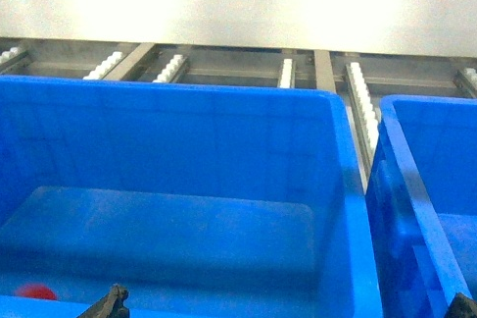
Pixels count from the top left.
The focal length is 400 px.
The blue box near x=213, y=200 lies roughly 44cm from the fingertips.
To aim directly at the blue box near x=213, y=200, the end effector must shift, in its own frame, down.
